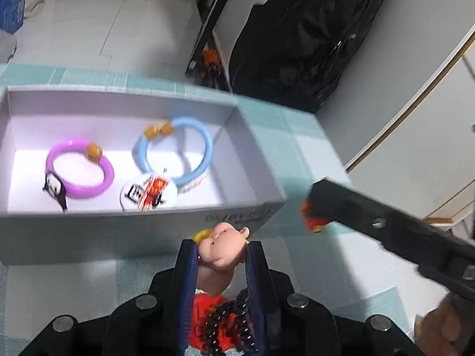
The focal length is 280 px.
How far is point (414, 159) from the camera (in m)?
0.523
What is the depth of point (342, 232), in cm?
27.2
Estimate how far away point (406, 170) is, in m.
0.561
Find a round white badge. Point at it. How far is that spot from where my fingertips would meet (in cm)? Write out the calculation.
Where the fingertips would meet: at (219, 254), depth ~ 13.1 cm
Round white badge: at (149, 191), depth ~ 19.6 cm
Forward = object depth - fingertip depth = 19.6 - 13.1 = 6.5 cm
Right of the fingertips ~ -5.1 cm
Down from the fingertips ~ -2.9 cm
Straight-line distance = sqrt(forward**2 + right**2 + down**2) = sqrt(6.5**2 + (-5.1)**2 + (-2.9)**2) = 8.8 cm
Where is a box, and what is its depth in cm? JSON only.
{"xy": [21, 222], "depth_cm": 10.0}
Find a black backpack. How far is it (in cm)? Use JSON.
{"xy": [295, 45], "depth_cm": 44.4}
